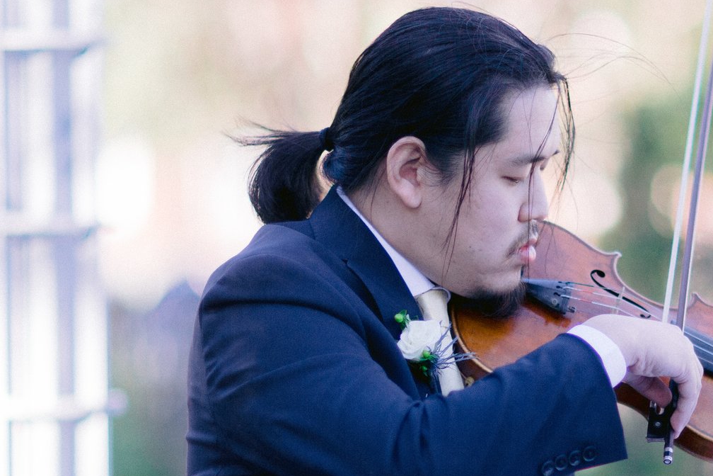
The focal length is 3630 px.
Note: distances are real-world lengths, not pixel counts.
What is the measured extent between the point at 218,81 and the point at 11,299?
1876 centimetres

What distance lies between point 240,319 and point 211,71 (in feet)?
67.3

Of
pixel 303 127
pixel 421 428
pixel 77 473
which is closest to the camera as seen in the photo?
pixel 421 428

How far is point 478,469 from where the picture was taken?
396 cm

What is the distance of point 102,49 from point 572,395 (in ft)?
8.20

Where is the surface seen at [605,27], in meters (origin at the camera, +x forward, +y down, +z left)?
(22.62, -1.31, -1.55)

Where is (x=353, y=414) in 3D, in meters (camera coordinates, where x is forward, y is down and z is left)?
(3.95, 0.19, 0.00)

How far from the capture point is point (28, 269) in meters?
6.37

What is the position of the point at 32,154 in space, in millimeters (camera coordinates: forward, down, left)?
(6404, -146, 568)

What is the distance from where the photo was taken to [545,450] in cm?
408

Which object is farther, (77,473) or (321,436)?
(77,473)

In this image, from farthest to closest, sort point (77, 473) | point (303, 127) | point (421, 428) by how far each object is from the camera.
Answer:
1. point (303, 127)
2. point (77, 473)
3. point (421, 428)

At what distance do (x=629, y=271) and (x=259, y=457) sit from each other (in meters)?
19.3

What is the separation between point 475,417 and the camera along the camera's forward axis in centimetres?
398

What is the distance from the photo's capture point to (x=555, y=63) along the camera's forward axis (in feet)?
15.3

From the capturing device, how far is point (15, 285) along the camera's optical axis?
638cm

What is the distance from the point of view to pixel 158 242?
1485 inches

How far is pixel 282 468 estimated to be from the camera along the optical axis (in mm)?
4079

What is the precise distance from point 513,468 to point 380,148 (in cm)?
64

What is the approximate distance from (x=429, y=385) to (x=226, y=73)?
1862cm

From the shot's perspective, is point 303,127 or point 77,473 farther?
point 303,127

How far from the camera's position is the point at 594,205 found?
2486 cm

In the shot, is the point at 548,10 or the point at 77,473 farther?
the point at 548,10
